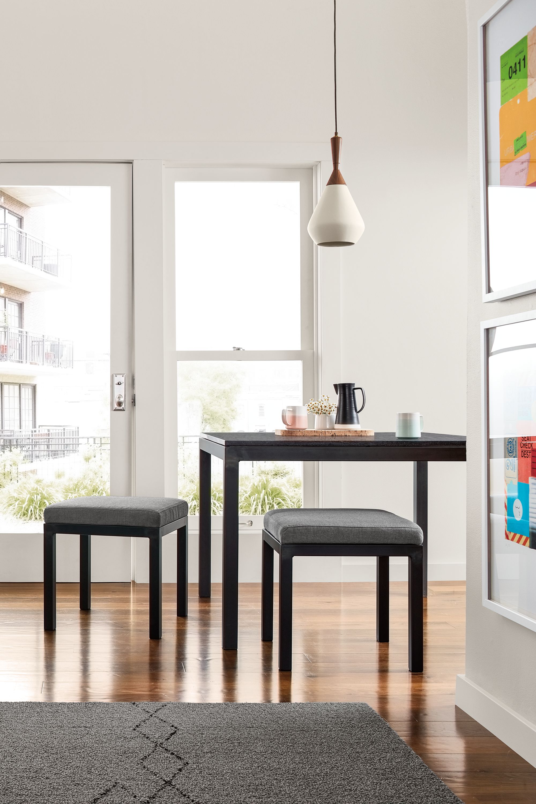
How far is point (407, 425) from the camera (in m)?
2.646
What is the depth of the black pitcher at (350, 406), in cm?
294.5
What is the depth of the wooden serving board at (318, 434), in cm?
282.0
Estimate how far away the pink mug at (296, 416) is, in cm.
292.0
